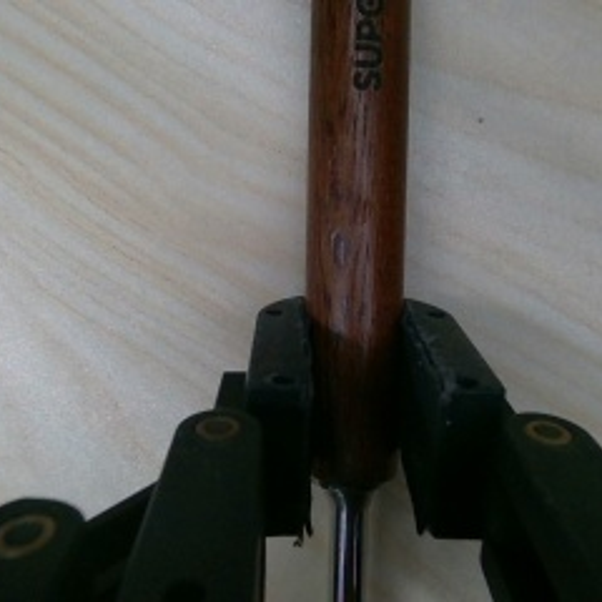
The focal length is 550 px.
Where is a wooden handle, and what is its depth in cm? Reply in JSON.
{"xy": [359, 28], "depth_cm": 7.9}
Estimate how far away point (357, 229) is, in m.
0.081
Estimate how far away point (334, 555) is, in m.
0.086
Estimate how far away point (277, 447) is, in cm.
7.2
